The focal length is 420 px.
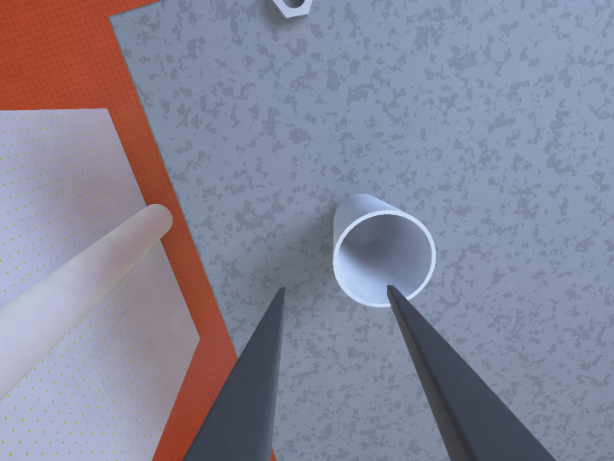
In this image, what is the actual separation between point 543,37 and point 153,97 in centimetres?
35.7

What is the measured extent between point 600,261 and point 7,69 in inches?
52.32

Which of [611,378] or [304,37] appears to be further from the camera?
[611,378]

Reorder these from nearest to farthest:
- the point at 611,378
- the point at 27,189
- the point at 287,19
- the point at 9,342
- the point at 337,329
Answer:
the point at 287,19 < the point at 337,329 < the point at 611,378 < the point at 9,342 < the point at 27,189

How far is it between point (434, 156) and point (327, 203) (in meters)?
0.113

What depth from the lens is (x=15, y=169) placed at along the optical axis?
2.309ft

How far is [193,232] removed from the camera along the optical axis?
0.421m

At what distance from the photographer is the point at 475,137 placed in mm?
403

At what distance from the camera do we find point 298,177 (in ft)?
1.340

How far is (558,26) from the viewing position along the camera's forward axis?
1.238 ft

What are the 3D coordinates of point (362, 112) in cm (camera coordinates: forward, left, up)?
(39.3, -5.1, 11.0)

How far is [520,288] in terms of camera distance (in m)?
0.451

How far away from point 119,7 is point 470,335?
1.098 meters

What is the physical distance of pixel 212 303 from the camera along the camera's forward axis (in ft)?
4.215

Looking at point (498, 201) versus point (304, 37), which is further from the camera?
point (498, 201)

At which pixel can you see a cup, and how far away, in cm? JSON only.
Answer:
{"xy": [379, 250], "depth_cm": 40.2}

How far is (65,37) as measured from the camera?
3.482 ft

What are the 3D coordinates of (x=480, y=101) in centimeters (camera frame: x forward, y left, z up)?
(39.4, -16.3, 12.1)
